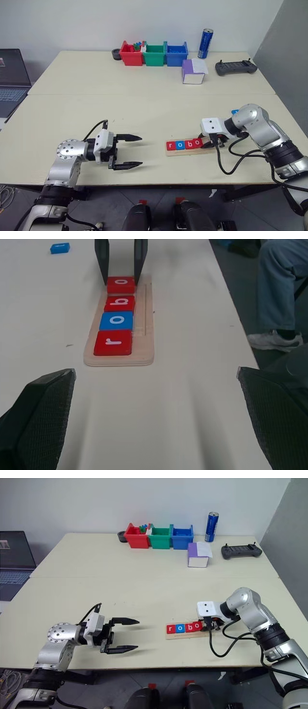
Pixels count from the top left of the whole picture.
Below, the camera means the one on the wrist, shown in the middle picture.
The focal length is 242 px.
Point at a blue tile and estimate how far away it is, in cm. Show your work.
Location: (60, 247)
Endpoints: (49, 249), (69, 247)
Span in pixels = sqrt((69 - 49)^2 + (249 - 247)^2) = 20 px
Real span ≈ 3.6 cm
Depth = focal length * real span / span in pixels = 242 * 3.6 / 20 = 43.6 cm
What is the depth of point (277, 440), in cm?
7.5
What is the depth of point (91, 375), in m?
0.202
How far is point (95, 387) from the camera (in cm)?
19.2
